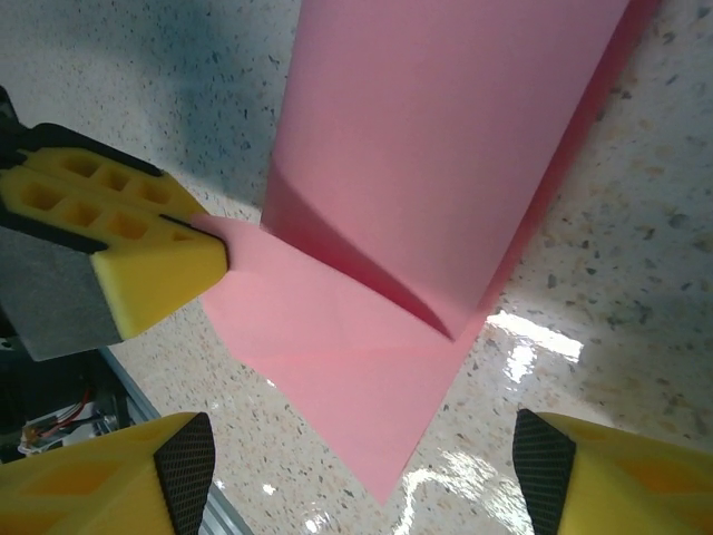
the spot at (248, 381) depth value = 0.218 m.
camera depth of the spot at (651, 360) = 0.089 m.
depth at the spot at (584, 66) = 0.085 m.
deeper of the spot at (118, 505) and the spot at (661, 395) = The spot at (661, 395).
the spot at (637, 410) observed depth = 0.093 m.
